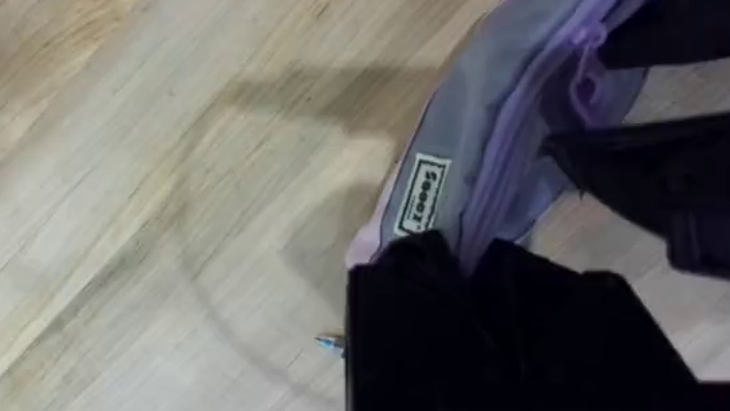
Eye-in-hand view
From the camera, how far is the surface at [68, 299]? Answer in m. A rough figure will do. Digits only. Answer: 0.30
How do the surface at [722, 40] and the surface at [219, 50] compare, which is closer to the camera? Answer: surface at [722, 40]
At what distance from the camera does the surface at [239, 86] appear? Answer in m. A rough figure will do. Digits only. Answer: 0.29
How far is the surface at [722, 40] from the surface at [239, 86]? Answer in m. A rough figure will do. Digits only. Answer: 0.23
